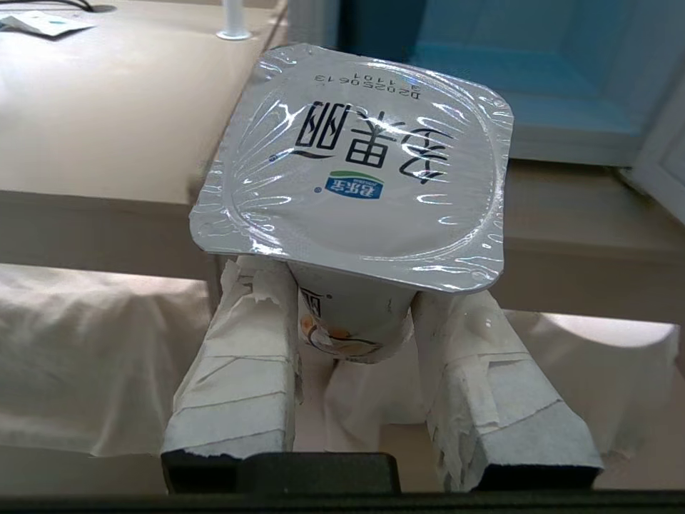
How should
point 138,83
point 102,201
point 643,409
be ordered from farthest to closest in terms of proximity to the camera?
point 643,409 → point 138,83 → point 102,201

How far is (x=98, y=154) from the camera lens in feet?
1.493

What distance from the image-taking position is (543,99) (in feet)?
1.683

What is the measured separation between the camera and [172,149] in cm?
47.4

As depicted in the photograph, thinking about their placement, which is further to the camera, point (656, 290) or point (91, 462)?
point (91, 462)

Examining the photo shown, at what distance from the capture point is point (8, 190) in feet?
1.311

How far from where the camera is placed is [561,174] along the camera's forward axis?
50.0cm

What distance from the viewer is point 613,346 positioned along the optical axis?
66.4 centimetres

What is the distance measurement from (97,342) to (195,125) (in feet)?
1.310

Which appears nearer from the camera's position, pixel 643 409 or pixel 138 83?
pixel 138 83

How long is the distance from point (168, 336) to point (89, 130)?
1.096ft

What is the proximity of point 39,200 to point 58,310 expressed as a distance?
1.200 feet

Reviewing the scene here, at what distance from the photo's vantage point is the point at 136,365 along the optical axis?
0.705m

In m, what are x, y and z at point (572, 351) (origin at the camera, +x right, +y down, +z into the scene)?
(0.325, 0.134, 0.680)

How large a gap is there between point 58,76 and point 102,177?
280 millimetres

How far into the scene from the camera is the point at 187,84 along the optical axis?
0.604m

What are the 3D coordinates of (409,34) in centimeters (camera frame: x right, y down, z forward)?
(7.5, -25.4, 53.7)

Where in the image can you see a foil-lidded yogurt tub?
(352, 163)
